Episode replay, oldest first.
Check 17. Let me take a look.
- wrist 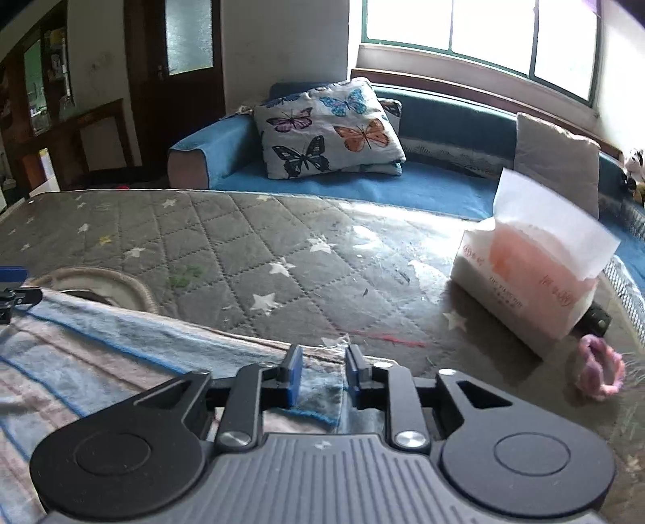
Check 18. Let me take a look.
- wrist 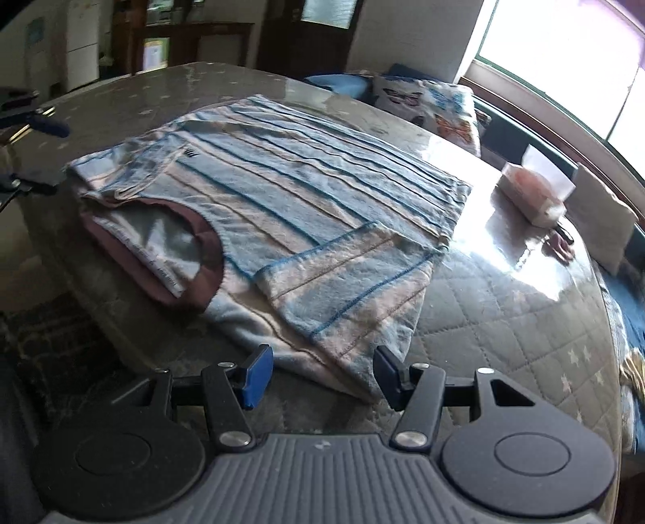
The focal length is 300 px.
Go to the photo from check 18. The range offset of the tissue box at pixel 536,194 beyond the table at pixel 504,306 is fourteen centimetres.
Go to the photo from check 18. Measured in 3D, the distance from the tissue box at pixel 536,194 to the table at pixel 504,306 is twenty-nine centimetres.
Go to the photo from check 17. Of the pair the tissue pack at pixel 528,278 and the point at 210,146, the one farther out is the point at 210,146.
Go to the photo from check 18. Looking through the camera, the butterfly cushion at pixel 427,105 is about one hundred thirty-seven centimetres away.
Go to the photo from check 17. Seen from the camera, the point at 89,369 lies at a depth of eighteen centimetres.
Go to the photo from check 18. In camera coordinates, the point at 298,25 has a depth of one hundred eighty-nine centimetres.
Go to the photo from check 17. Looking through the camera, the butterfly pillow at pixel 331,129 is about one hundred twenty centimetres away.
